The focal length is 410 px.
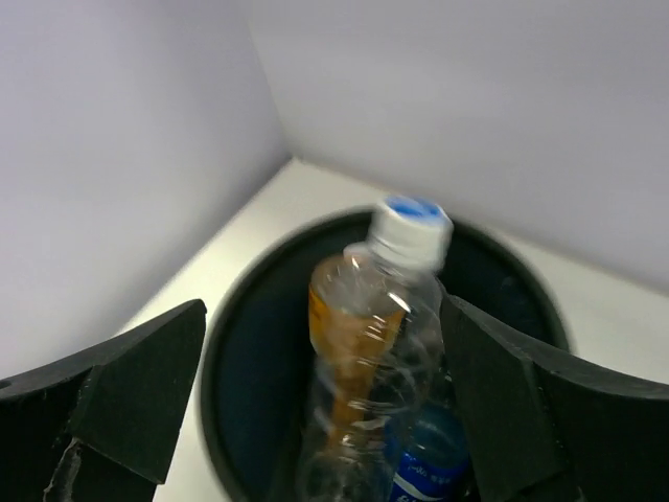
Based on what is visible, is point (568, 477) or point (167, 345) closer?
point (568, 477)

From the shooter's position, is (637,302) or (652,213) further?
(637,302)

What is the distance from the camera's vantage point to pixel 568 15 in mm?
329

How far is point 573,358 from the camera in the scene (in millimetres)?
89

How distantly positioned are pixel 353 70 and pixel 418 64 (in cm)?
9.5

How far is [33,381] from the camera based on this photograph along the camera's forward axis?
0.256ft

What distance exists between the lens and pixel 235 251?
62.0 centimetres

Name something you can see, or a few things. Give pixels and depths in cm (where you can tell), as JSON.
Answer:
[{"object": "white-blue cap", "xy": [410, 234]}, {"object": "blue-labelled bottle", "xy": [423, 471]}, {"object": "bin", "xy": [235, 345], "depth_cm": 25.5}]

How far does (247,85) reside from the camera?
61.9cm

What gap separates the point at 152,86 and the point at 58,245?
0.225m

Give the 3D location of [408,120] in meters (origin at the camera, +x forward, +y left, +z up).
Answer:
(0.517, -0.090, 0.167)

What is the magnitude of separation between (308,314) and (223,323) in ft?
0.197

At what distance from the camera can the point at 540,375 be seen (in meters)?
0.078

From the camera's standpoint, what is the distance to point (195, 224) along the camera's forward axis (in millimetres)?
647

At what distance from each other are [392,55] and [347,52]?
2.51 inches

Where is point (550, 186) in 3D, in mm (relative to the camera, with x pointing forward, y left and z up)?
(459, -239, 75)

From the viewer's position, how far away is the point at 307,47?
52.9 centimetres
